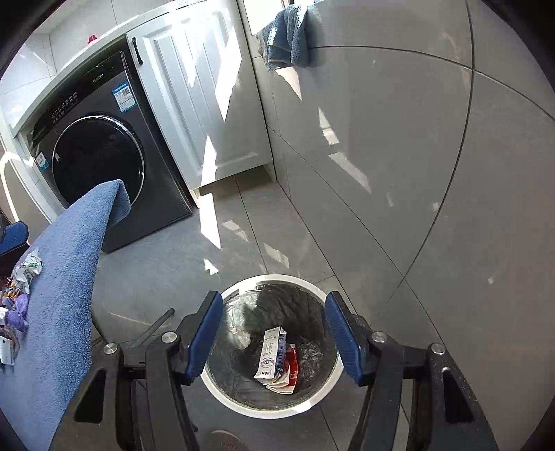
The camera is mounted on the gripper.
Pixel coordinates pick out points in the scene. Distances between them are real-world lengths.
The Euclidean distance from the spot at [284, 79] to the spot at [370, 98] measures 0.322 m.
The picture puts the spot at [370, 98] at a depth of 0.205 m.
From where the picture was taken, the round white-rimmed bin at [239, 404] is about 0.249 m away.
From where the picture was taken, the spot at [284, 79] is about 0.419 m away.
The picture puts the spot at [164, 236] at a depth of 0.915 m.
